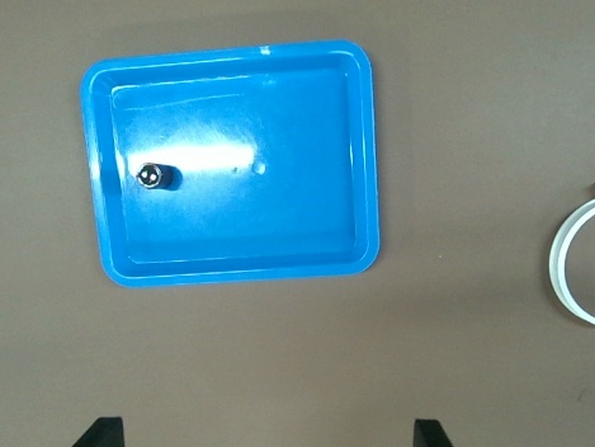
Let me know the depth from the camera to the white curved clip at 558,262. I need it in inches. The white curved clip at 558,262 sits 22.8 inches from the camera.
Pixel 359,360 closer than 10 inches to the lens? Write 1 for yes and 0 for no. 0
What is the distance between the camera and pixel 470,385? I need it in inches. Along the camera's viewing axis, pixel 470,385 is 24.1 inches out.
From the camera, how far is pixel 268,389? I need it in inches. Pixel 268,389 lies at roughly 24.4 inches from the camera.
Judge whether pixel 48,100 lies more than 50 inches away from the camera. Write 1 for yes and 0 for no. 0
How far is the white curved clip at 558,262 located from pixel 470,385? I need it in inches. From the white curved clip at 558,262 to pixel 470,385 it is 7.4 inches.
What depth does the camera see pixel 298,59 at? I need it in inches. In camera coordinates, pixel 298,59 has a depth of 22.2 inches.
